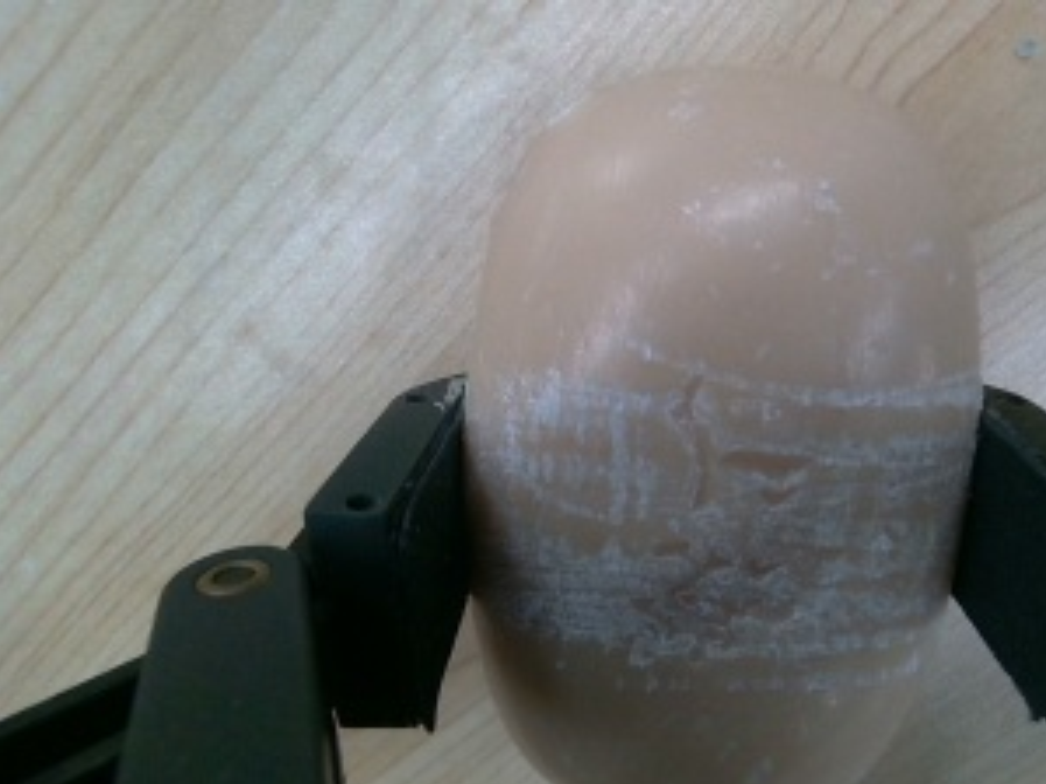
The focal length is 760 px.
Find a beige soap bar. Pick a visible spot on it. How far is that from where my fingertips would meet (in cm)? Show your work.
Where the fingertips would meet: at (691, 470), depth ≈ 11.4 cm
Beige soap bar: at (725, 393), depth ≈ 6.3 cm
Forward = object depth − fingertip depth = 6.3 − 11.4 = -5.1 cm
Right of the fingertips ≈ -0.1 cm
Down from the fingertips ≈ -1.0 cm
Total distance = √(forward² + right² + down²) = √((-5.1)² + (-0.1)² + (-1.0)²) = 5.2 cm
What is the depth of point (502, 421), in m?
0.07
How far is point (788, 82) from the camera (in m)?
0.07
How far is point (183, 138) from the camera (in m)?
0.10
